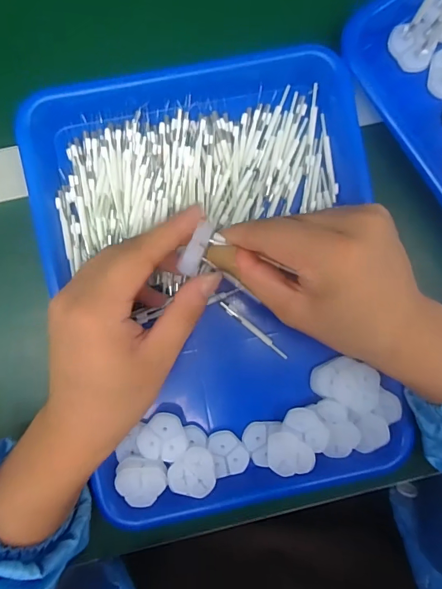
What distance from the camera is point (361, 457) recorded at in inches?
13.20

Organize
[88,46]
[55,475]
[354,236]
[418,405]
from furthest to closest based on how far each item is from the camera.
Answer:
[88,46] > [418,405] > [55,475] > [354,236]

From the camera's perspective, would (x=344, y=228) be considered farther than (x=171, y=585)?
No

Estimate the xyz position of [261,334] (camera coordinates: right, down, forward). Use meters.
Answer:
(0.033, 0.032, 0.338)

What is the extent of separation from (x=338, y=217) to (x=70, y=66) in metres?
1.087

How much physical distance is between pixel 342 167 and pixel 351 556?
1.032ft

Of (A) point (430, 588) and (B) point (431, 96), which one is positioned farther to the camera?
(B) point (431, 96)

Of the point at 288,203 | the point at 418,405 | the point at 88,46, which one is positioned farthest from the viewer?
the point at 88,46

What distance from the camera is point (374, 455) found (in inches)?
13.07

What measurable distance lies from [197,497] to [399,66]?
1.237 ft

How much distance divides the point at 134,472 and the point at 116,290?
158mm

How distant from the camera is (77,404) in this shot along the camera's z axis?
0.790 ft

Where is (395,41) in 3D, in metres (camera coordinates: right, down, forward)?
(0.138, -0.200, 0.332)

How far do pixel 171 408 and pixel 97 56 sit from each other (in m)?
1.027

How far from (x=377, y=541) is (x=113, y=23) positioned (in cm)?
112.6

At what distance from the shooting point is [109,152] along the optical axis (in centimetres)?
31.1

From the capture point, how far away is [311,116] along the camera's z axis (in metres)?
0.333

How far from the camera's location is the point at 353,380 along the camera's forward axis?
12.63 inches

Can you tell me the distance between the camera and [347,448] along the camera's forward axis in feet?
1.094

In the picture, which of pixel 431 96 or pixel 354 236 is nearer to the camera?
pixel 354 236

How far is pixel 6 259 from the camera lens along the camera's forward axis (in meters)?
0.359

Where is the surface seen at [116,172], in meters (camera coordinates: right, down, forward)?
(-0.078, -0.091, 0.312)

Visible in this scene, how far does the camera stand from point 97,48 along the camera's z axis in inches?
40.89
